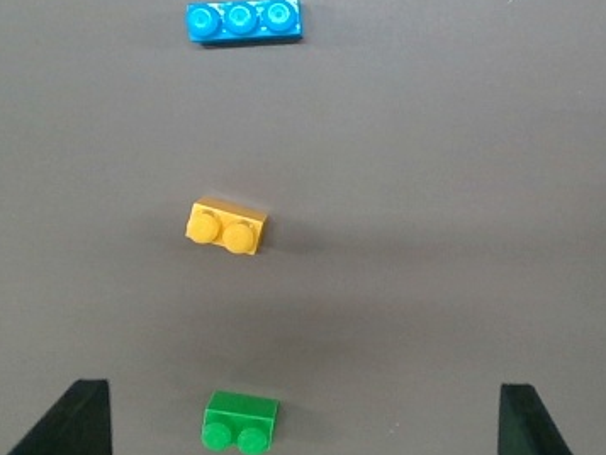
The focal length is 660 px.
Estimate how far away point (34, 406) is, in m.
0.624
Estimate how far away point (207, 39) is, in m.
0.556
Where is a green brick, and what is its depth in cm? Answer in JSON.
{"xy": [240, 420], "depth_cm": 58.6}
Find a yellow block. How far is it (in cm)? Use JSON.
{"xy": [226, 224], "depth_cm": 56.6}
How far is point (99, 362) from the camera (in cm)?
62.0
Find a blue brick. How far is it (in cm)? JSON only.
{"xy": [236, 21], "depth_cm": 54.1}
